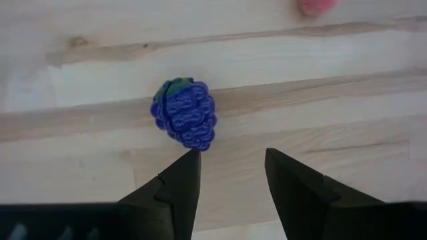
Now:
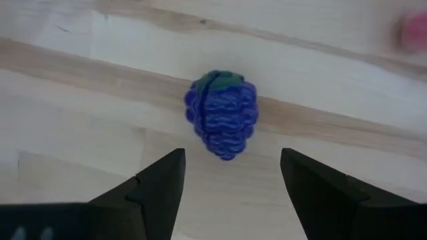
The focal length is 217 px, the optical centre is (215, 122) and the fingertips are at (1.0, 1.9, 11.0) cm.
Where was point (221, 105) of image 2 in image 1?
[180, 106]
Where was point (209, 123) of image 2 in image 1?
[176, 123]
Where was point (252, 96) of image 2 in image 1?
[203, 91]
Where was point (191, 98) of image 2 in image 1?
[155, 109]
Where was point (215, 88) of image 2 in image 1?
[171, 94]
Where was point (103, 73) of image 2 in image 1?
[74, 116]
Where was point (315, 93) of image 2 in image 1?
[257, 71]
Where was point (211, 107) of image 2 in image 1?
[173, 109]
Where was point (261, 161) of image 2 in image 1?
[234, 142]
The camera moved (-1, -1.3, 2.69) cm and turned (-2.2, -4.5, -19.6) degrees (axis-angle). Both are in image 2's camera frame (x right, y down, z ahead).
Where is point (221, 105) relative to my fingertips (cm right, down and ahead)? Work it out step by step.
Match in image 1: (180, 106)
Lens distortion: small
With the camera's turn undone = (180, 106) rotated by (2.2, 4.5, 19.6) degrees = (206, 90)
Disparity in x = 206 - 221 = -15 px
Pixels from centre = 206 - 215 = -9 px
Depth = (focal length * move right - pixels from centre * move ahead) / disparity = (217 * (-1) - (-9) * 2.69) / (-15) = (-217 - (-24.21)) / (-15) = -192.79 / (-15) = 12.9 cm
Right of the camera = (x - centre x) * depth / focal length = (221 - 215) * 12.9 / 217 = 0.4 cm
Down from the camera = (y - centre y) * depth / focal length = (105 - 122) * 12.9 / 217 = -1.0 cm
From the fingertips = (right, down, depth) - fingertips = (0.4, -1.0, 12.9) - (1.0, 1.9, 11.0) = (-0.6, -2.9, 1.9) cm
Between the fingers? no
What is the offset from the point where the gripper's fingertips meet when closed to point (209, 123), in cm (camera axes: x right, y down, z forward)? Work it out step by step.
Match in image 1: (176, 123)
Lens distortion: small
With the camera's turn undone = (176, 123) rotated by (2.2, 4.5, 19.6) degrees = (196, 105)
Disparity in y = 105 - 123 = -18 px
Pixels from centre = 105 - 122 = -17 px
Depth = (focal length * move down - pixels from centre * move ahead) / disparity = (217 * (-1.3) - (-17) * 2.69) / (-18) = (-282.1 - (-45.73)) / (-18) = -236.37 / (-18) = 13.1 cm
Right of the camera = (x - centre x) * depth / focal length = (209 - 215) * 13.1 / 217 = -0.4 cm
Down from the camera = (y - centre y) * depth / focal length = (123 - 122) * 13.1 / 217 = 0.1 cm
From the fingertips = (right, down, depth) - fingertips = (-0.4, 0.1, 13.1) - (1.0, 1.9, 11.0) = (-1.4, -1.8, 2.1) cm
Between the fingers? no
